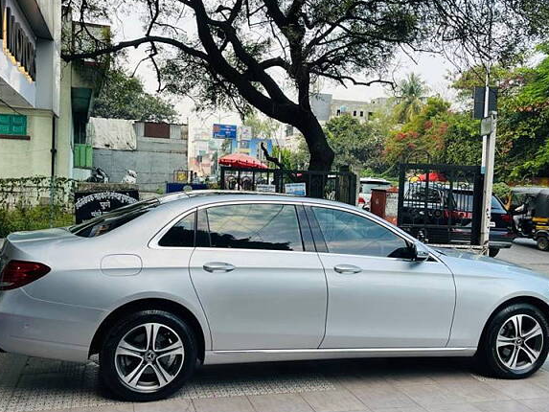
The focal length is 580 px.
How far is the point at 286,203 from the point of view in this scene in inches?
193

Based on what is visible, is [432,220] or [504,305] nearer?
[504,305]

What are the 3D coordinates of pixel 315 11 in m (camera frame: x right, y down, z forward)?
(0.83, -3.94, 11.81)

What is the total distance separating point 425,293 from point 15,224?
6741 millimetres

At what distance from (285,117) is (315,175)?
334 cm

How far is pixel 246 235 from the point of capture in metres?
4.68

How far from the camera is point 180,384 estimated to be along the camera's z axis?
4371mm

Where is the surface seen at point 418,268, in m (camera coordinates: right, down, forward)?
(1.22, 0.53, 4.95)

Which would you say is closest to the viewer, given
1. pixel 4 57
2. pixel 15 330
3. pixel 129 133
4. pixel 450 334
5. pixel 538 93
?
pixel 15 330

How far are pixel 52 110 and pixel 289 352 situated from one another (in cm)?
753

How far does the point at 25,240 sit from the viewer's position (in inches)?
177

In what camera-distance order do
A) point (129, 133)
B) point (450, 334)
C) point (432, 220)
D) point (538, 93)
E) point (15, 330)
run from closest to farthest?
1. point (15, 330)
2. point (450, 334)
3. point (432, 220)
4. point (538, 93)
5. point (129, 133)

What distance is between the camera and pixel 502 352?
203 inches

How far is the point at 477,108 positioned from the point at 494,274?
650cm

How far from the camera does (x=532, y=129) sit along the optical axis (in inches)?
1230

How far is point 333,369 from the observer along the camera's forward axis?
17.4 ft

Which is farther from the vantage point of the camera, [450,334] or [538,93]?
[538,93]

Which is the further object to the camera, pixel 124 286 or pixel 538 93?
pixel 538 93

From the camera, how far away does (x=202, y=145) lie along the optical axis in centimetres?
6266

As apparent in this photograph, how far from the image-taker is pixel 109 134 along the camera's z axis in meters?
38.2

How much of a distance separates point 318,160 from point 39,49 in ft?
20.2

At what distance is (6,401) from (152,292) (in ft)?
4.35

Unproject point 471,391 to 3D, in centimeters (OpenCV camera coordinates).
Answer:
(165, 155, 486)
